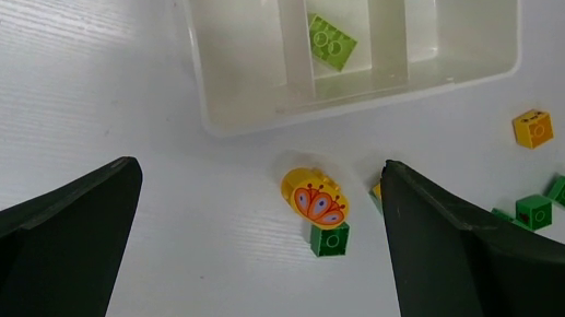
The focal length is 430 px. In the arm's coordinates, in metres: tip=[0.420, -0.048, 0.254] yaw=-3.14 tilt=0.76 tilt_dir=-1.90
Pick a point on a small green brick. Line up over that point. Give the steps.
Small green brick: at (328, 243)
Spot straight below the gripper: (183, 94)
Error right in the picture ≈ 0.137 m
Error up in the picture ≈ -0.149 m
Picture right, in the arm's axes = (cos(yaw), sin(yaw)) = (cos(-3.14), sin(-3.14)) = (-1.000, -0.002)
Picture up, in the arm's axes = (-sin(yaw), cos(yaw)) = (0.002, -1.000)
Move = error right × picture right + error up × picture up = 0.137 × (-1.000, -0.002) + (-0.149) × (0.002, -1.000) = (-0.137, 0.149) m
Goal = tip + move = (0.420, -0.048) + (-0.137, 0.149) = (0.283, 0.101) m
Distance to move = √((-0.137)² + 0.149²) = 0.202 m
Lined up already (within 0.02 m)? 0.202 ≥ 0.02, so no
